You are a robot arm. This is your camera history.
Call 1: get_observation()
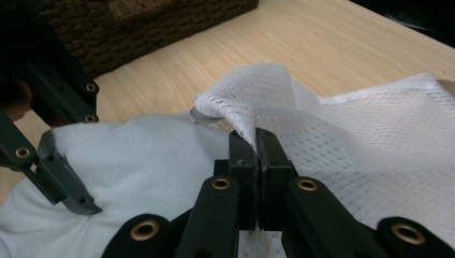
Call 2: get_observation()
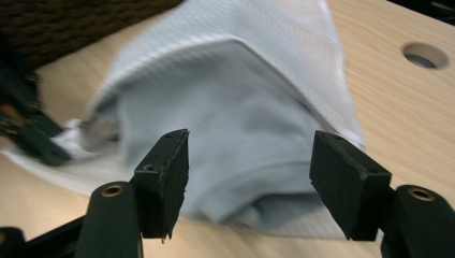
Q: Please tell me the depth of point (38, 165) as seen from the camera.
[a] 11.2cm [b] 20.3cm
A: b
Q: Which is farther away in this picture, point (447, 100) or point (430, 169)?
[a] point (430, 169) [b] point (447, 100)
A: b
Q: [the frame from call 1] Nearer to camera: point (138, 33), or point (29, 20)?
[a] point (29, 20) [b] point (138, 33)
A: a
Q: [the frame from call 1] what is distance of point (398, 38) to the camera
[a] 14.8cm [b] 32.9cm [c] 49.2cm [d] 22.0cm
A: b
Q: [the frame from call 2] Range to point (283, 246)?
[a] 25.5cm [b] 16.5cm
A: b
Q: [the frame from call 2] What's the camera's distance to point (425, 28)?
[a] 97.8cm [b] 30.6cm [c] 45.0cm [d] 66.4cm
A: b
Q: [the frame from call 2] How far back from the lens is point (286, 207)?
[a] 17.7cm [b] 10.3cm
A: a
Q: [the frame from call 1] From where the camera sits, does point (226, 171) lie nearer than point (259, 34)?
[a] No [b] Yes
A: b
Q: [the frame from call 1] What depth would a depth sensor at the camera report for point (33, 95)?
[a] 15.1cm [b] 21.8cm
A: a
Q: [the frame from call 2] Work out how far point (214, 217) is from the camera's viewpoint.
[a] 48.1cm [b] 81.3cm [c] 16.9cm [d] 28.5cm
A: c
